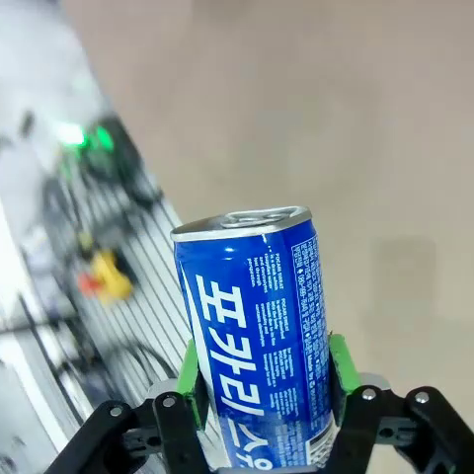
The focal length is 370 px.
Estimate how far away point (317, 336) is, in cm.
11.2
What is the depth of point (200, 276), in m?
0.106
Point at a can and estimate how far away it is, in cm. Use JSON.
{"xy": [248, 264], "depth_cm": 10.0}
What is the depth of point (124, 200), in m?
0.645
